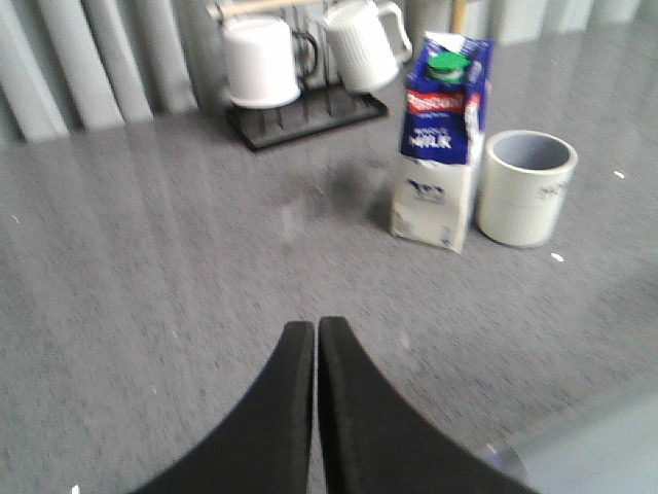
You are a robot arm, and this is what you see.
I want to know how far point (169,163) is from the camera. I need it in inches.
27.6

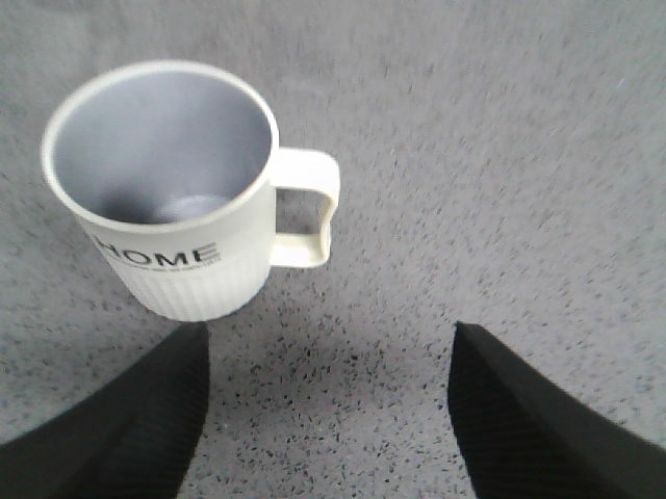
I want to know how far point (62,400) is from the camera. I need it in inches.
9.1

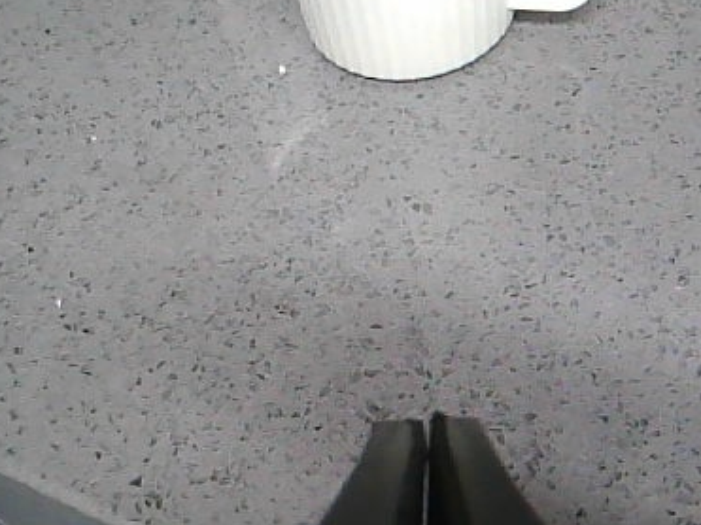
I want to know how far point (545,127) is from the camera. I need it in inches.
11.6

